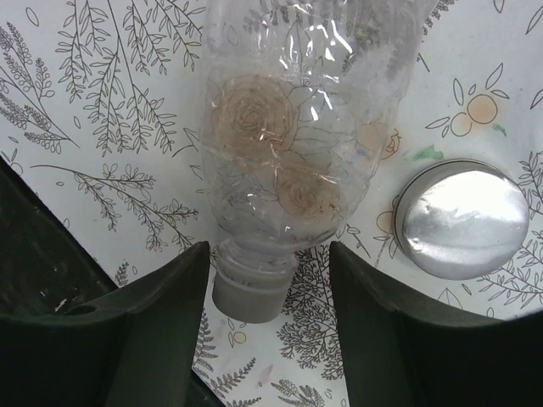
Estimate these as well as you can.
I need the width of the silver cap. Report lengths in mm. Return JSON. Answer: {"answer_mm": 51}
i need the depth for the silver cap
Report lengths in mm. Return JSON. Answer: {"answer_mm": 140}
